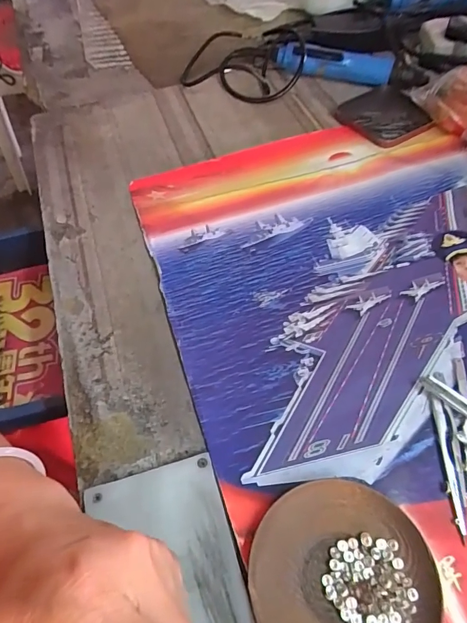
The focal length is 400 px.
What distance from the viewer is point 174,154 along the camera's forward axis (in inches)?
20.80

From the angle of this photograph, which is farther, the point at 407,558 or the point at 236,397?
the point at 236,397

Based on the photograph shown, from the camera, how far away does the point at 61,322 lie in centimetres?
38.4

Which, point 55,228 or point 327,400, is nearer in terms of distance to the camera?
point 327,400

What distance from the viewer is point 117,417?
33.2 cm

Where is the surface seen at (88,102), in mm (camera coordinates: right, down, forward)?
(-211, -303, 588)

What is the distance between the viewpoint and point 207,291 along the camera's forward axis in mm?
396

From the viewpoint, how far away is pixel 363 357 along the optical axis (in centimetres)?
35.2

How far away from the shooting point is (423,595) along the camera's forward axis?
0.836 feet

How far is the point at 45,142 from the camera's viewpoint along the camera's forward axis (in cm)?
54.0

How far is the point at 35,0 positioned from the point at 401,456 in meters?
1.047

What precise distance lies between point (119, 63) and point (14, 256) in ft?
1.149

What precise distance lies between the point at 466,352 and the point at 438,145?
28.9 centimetres

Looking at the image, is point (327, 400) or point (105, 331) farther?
point (105, 331)

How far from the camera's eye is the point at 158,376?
0.350 meters

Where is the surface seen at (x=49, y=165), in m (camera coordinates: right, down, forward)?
(-0.235, -0.186, 0.515)

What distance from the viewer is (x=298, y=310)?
38.2 centimetres

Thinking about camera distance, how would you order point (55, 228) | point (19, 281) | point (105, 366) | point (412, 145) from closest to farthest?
1. point (105, 366)
2. point (55, 228)
3. point (412, 145)
4. point (19, 281)

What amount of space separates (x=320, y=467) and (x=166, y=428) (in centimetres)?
12.4

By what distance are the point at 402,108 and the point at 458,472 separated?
1.551 feet

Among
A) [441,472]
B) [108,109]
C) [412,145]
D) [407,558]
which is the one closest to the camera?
[407,558]

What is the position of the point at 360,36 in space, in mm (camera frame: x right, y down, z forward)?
(192, -415, 610)

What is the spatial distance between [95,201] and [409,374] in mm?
387
